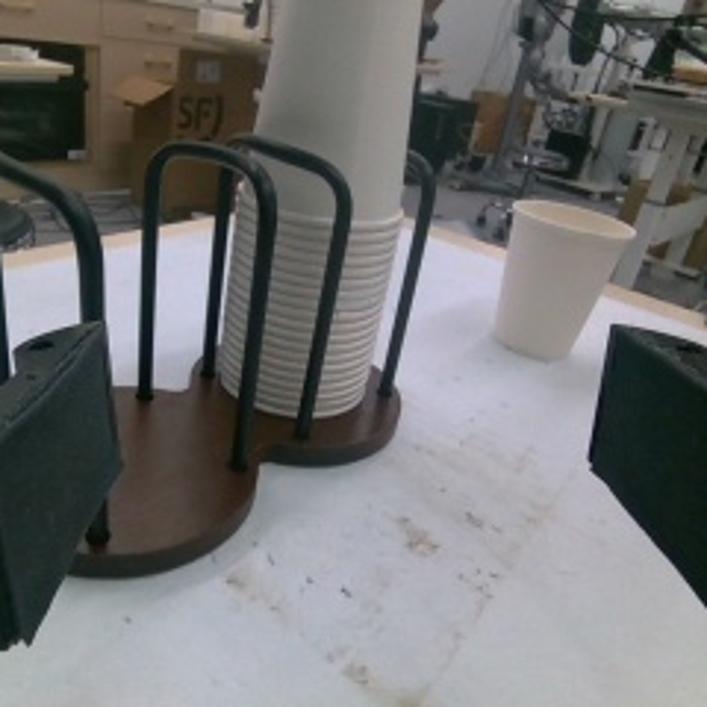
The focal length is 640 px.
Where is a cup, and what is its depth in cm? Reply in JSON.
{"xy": [570, 243], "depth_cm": 38.5}
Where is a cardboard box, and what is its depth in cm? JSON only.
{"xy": [195, 110], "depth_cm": 261.4}
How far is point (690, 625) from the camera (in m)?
0.234
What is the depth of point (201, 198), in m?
2.814
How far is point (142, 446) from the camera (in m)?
0.265
